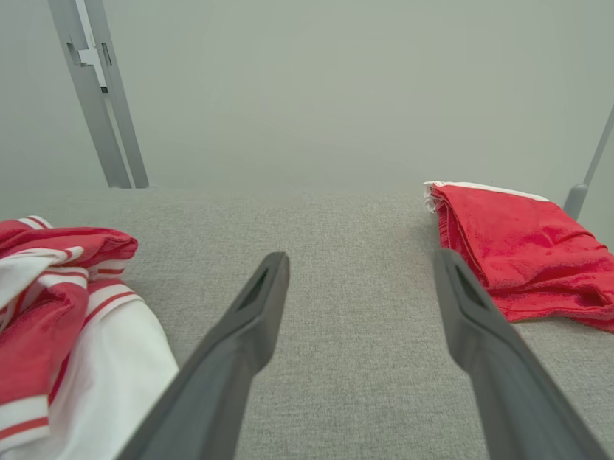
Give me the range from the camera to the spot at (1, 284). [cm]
19.6 cm.
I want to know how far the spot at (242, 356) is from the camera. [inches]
3.1 in.
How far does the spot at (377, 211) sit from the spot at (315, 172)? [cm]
38.3 cm.
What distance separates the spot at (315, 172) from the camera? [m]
0.768 m.
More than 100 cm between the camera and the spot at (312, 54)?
No.
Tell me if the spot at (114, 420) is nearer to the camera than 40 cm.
Yes.
